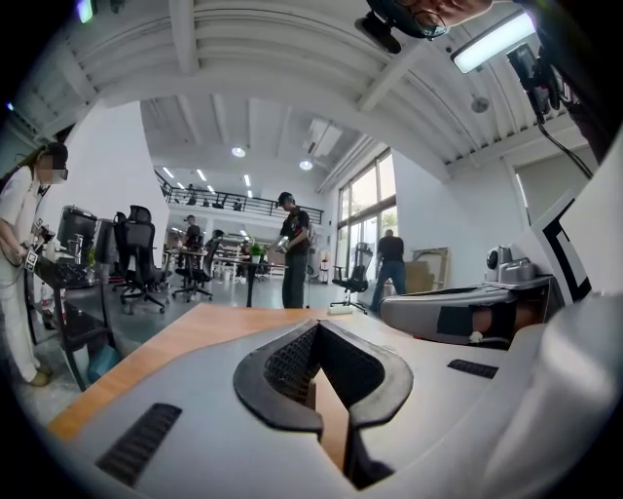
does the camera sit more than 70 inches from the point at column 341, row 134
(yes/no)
Yes
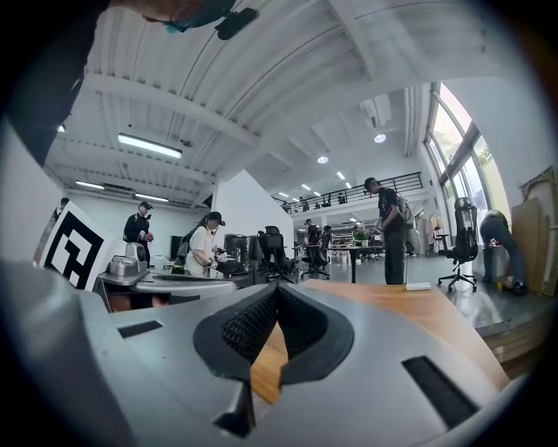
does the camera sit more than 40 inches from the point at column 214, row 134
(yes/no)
Yes
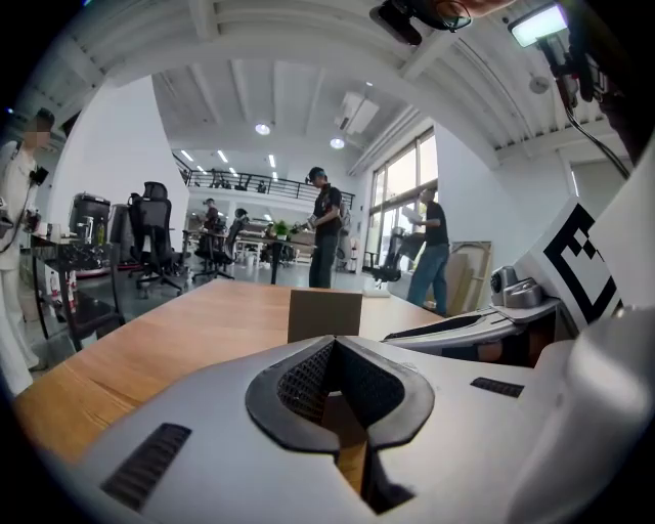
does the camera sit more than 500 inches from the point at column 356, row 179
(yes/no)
No
